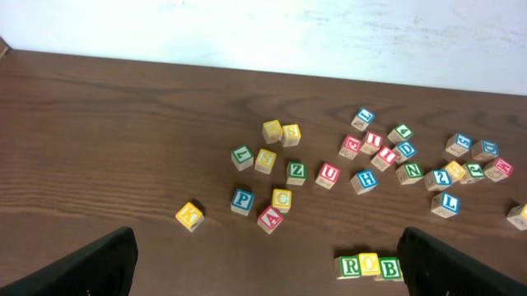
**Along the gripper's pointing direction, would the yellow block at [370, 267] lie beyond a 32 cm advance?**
No.

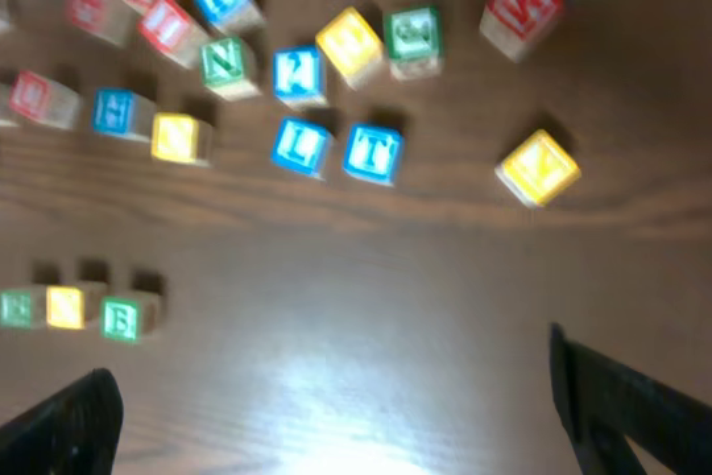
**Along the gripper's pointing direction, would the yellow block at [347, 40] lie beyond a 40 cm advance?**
No.

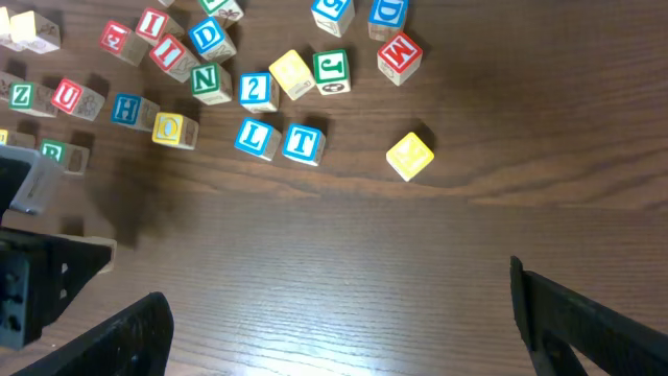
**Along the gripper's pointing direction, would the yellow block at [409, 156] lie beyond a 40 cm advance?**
No.

